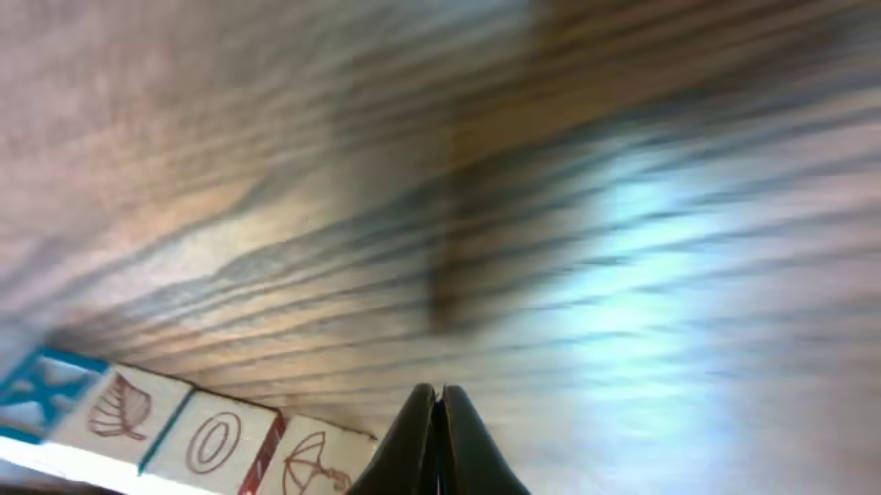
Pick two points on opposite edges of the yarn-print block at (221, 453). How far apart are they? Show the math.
True size ~ 2.9 cm
Opposite edges: (167, 435), (253, 464)
Apparent size = sqrt((253 - 167)**2 + (464 - 435)**2) = 91 px
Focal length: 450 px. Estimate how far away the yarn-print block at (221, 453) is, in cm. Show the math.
Distance from the camera = focal length * true size / apparent size = 450 * 2.9 / 91 = 14.3 cm
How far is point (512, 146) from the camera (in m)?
0.07
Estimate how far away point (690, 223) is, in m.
0.07
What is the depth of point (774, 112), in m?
0.06
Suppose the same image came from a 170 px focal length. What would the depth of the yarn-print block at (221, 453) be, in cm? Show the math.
Distance from the camera = focal length * true size / apparent size = 170 * 2.9 / 91 = 5.4 cm
